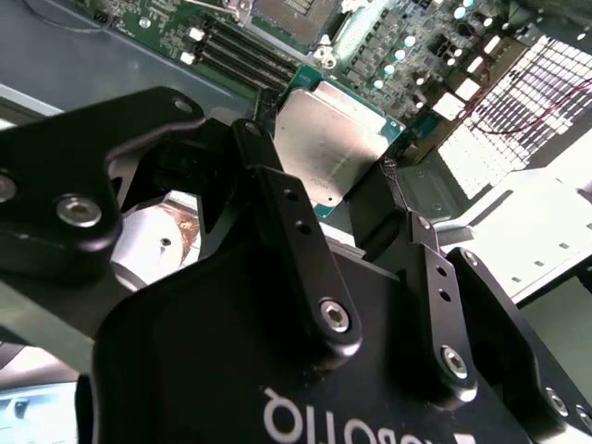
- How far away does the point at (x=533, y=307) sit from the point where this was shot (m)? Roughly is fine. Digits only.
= 1.90
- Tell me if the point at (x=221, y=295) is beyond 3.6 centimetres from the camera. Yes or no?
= Yes.
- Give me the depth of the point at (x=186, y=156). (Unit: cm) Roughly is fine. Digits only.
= 11
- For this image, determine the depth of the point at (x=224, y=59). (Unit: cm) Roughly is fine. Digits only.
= 31
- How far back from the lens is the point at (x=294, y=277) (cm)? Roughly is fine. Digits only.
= 7
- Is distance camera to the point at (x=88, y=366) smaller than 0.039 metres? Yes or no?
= No.
